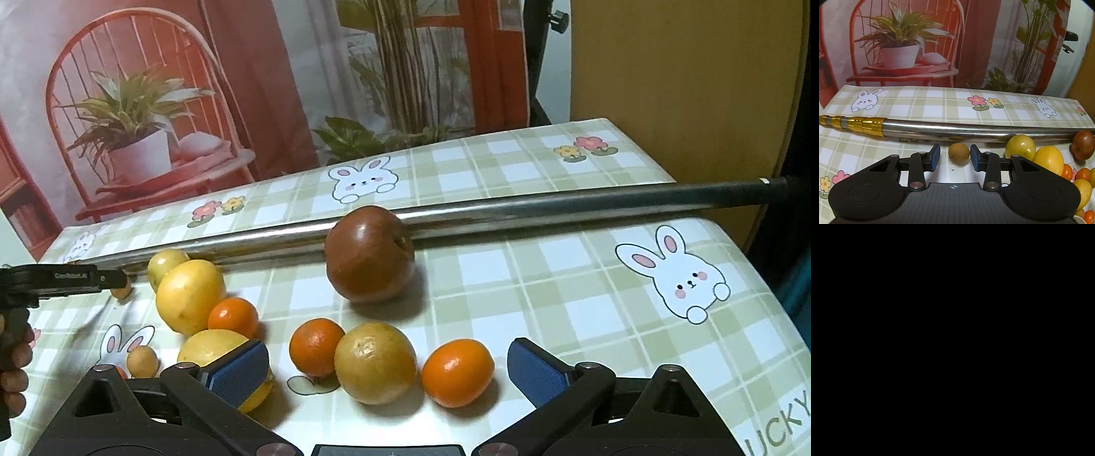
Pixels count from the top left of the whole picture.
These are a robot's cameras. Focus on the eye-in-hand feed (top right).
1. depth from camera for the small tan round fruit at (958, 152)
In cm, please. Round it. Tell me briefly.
The small tan round fruit at (958, 152) is at a depth of 16 cm.
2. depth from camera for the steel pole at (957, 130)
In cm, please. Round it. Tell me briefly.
The steel pole at (957, 130) is at a depth of 18 cm.
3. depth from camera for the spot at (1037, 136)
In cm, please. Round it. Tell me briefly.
The spot at (1037, 136) is at a depth of 19 cm.
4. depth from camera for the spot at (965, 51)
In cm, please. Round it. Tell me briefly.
The spot at (965, 51) is at a depth of 42 cm.
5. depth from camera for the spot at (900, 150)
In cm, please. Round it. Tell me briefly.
The spot at (900, 150) is at a depth of 17 cm.
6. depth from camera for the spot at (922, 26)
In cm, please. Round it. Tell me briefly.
The spot at (922, 26) is at a depth of 32 cm.
